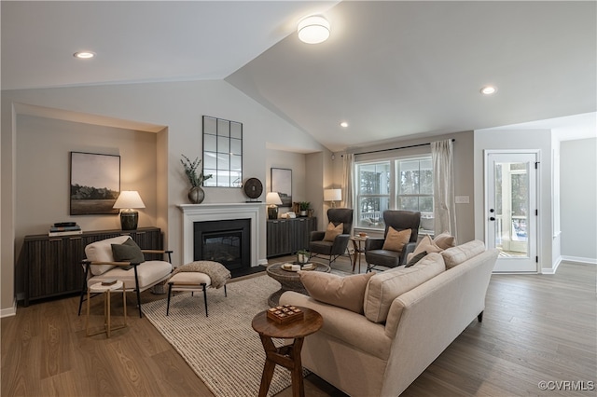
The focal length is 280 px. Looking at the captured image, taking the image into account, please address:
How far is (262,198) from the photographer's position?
5.63m

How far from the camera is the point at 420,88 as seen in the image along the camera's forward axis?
13.3ft

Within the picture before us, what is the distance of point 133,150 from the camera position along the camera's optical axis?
4.55 meters

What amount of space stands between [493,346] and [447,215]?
2955 mm

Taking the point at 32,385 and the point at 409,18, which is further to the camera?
the point at 409,18

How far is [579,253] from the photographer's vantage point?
5.67 metres

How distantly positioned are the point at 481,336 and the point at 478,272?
729 mm

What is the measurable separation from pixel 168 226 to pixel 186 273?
1412 millimetres

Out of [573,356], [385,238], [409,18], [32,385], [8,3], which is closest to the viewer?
[8,3]

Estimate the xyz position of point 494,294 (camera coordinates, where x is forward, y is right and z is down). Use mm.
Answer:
(3799, 2673, 1314)

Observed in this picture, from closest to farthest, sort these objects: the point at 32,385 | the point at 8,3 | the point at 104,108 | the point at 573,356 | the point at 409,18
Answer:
1. the point at 8,3
2. the point at 32,385
3. the point at 573,356
4. the point at 409,18
5. the point at 104,108

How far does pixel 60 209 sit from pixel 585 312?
267 inches

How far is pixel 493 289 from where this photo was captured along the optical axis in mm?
4031

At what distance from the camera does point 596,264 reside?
17.7ft

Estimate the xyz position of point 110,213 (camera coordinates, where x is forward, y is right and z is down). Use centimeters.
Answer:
(430, -289, 24)

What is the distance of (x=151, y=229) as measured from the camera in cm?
432

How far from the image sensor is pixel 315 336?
187 centimetres

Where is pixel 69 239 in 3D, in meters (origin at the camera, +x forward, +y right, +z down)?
(3.62, -2.97, 0.53)

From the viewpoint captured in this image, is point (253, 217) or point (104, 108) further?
point (253, 217)

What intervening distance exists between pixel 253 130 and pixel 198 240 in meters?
2.31

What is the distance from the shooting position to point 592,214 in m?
5.51

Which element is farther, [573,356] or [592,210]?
[592,210]

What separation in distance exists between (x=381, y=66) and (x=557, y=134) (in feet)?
13.0
